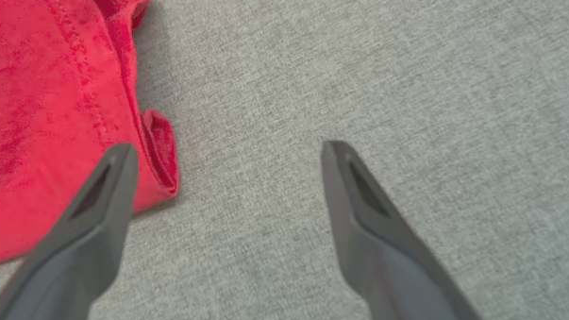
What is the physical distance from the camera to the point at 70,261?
0.240 ft

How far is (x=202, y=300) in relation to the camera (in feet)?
0.496

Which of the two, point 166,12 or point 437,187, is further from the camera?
point 166,12

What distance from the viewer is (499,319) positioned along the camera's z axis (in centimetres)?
13.8

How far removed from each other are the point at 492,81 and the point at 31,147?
6.30 inches

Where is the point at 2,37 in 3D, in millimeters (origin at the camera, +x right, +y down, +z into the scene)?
(-102, -44, 152)

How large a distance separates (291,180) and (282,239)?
1.9 cm

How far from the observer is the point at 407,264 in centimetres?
8.0

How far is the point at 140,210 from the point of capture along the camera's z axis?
0.162 m

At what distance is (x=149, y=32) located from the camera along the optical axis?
0.189 metres

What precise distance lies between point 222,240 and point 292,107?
0.169ft

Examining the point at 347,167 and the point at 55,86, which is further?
the point at 55,86

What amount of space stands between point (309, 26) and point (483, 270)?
98mm

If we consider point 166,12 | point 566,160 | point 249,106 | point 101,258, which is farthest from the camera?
point 166,12

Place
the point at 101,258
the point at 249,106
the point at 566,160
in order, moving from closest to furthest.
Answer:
the point at 101,258, the point at 566,160, the point at 249,106

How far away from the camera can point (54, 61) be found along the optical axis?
0.514 feet

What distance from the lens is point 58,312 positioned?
67 mm

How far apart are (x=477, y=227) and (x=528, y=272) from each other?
17 millimetres

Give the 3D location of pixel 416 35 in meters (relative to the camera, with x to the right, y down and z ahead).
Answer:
(0.045, -0.043, 0.165)

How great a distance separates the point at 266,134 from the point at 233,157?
0.014 metres

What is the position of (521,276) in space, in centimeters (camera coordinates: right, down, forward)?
(6.3, 3.1, 14.0)

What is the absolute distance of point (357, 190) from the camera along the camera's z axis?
0.308 feet
